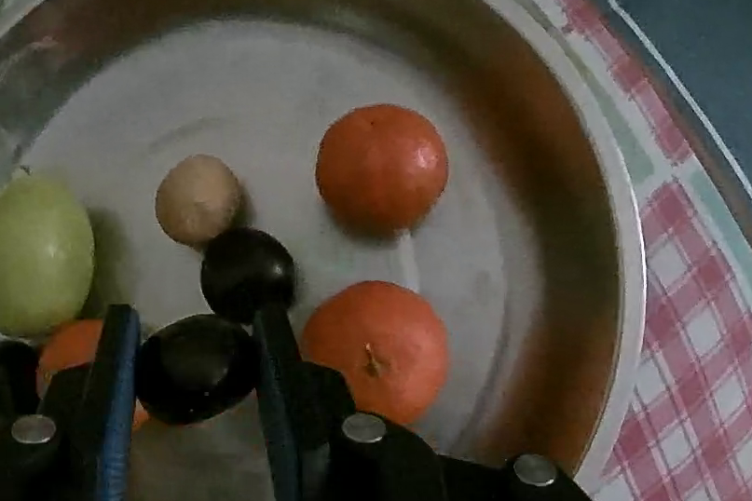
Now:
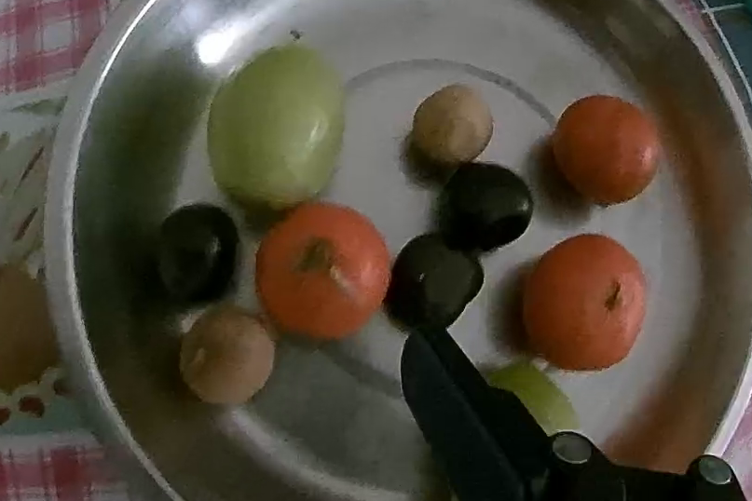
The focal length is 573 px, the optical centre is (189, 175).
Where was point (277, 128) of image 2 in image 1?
[10, 275]
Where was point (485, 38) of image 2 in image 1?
[238, 80]
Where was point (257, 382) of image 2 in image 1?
hidden
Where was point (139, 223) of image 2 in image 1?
out of view
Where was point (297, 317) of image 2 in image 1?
hidden
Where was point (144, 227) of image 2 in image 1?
out of view
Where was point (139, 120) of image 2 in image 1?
out of view
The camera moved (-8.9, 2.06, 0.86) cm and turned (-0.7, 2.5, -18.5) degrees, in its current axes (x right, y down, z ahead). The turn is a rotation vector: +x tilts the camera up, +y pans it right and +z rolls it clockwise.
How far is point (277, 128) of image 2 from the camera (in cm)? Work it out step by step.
In image 1: (10, 275)
Lens distortion: too large to triangulate
Estimated depth ≈ 15.0 cm
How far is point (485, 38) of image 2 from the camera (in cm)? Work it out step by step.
In image 1: (238, 80)
Lens distortion: too large to triangulate
Estimated depth ≈ 18.4 cm
